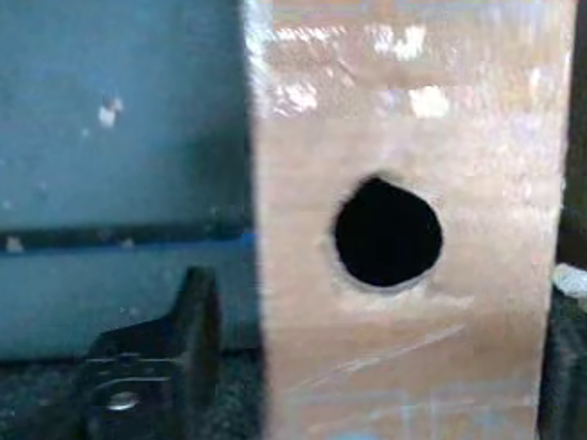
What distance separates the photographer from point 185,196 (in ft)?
0.895

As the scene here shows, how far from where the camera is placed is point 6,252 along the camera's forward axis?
263 mm

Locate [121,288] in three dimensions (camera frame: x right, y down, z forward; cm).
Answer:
(-5.8, 2.3, 26.7)

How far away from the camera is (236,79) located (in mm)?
265

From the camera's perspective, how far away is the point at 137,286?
10.55 inches

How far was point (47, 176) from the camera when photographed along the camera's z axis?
26.7 centimetres

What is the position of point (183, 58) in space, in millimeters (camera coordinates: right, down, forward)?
(-36, -53, 262)

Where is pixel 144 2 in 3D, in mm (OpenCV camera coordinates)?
(-47, -69, 257)

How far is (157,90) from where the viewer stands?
10.37 inches

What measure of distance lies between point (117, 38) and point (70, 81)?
0.021 metres

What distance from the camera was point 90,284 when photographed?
10.43 inches

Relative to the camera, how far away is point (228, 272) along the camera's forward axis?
27.1 cm

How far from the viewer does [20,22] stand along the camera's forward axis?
0.839 ft
